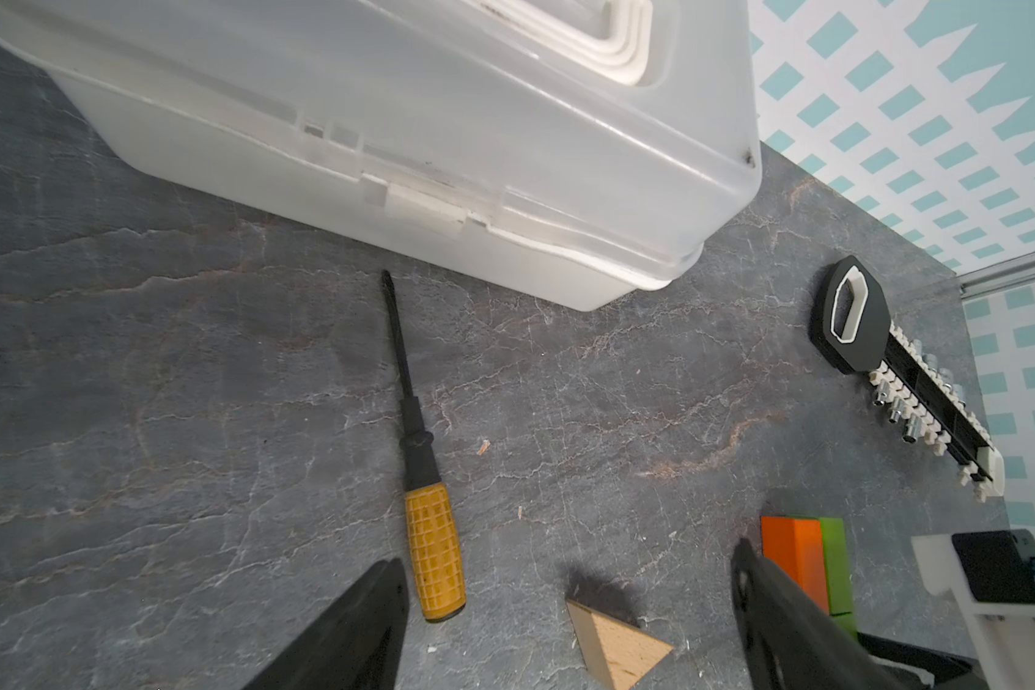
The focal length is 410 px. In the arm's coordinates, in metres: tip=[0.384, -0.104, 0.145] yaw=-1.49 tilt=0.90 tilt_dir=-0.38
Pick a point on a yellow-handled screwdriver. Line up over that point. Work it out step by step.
Yellow-handled screwdriver: at (433, 552)
Spot straight below the gripper: (448, 544)
Gap right in the image ≈ -0.006 m
Gap up in the image ≈ -0.003 m
Image right, in the arm's axes = (cos(yaw), sin(yaw)) = (cos(-1.49), sin(-1.49)) = (0.081, -0.997)
Image up, in the arm's axes = (-sin(yaw), cos(yaw)) = (0.997, 0.081)
Move = gap right × image right + gap up × image up = -0.006 × (0.081, -0.997) + (-0.003) × (0.997, 0.081) = (-0.003, 0.006) m
New position = tip + move = (0.384, -0.104) + (-0.003, 0.006) = (0.381, -0.098) m
Distance to move = √((-0.003)² + 0.006²) = 0.007 m
Lined up to begin with (within 0.02 m)? 0.007 < 0.02, so yes
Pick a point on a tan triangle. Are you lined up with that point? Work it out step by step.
Tan triangle: at (614, 648)
Spot straight below the gripper: (448, 544)
Gap right in the image ≈ 0.085 m
Gap up in the image ≈ -0.049 m
Image right, in the arm's axes = (cos(yaw), sin(yaw)) = (cos(-1.49), sin(-1.49)) = (0.081, -0.997)
Image up, in the arm's axes = (-sin(yaw), cos(yaw)) = (0.997, 0.081)
Move = gap right × image right + gap up × image up = 0.085 × (0.081, -0.997) + (-0.049) × (0.997, 0.081) = (-0.042, -0.089) m
New position = tip + move = (0.384, -0.104) + (-0.042, -0.089) = (0.342, -0.193) m
Distance to move = √((-0.042)² + (-0.089)²) = 0.098 m
Lined up (within 0.02 m)? 0.098 ≥ 0.02, so no
